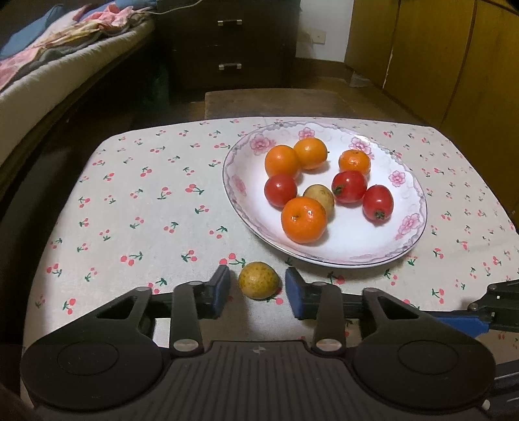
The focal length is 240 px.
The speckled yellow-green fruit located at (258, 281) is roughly 1.0 inches across.
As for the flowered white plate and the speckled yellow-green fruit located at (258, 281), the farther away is the flowered white plate.
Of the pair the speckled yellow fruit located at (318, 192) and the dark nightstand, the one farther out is the dark nightstand.
